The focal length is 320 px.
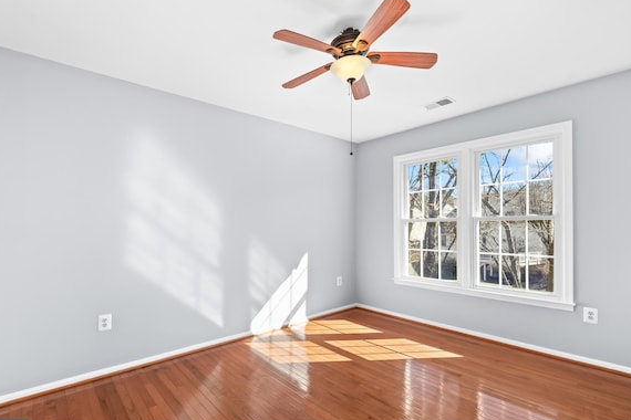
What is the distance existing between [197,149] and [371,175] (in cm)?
254

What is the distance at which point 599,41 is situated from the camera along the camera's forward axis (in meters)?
2.33

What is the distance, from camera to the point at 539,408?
2.24 meters

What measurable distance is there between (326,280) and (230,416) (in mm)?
2519

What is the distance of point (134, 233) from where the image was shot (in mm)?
2793

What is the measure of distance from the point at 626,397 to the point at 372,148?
357cm

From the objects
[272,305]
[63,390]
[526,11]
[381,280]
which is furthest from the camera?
[381,280]

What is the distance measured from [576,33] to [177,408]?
3744 millimetres

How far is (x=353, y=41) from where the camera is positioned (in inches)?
77.4

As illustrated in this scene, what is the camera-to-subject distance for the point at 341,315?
4444mm

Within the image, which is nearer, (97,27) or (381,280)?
(97,27)

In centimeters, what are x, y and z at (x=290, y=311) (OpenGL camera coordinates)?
(-32, -128, -403)

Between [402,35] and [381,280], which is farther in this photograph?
[381,280]

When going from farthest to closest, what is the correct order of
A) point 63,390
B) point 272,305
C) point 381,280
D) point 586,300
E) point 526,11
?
point 381,280 → point 272,305 → point 586,300 → point 63,390 → point 526,11

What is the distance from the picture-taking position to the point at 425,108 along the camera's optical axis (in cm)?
358

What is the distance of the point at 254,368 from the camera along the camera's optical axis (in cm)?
278

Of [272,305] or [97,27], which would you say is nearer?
[97,27]

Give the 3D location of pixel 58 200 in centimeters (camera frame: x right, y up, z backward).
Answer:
(-201, 7, -243)

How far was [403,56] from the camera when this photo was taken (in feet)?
6.49

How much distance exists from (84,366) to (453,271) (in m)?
3.83

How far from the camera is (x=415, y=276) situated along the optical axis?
14.1 ft

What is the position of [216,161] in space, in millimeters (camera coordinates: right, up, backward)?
(-1058, 514, -3369)

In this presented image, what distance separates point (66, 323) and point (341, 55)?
285cm
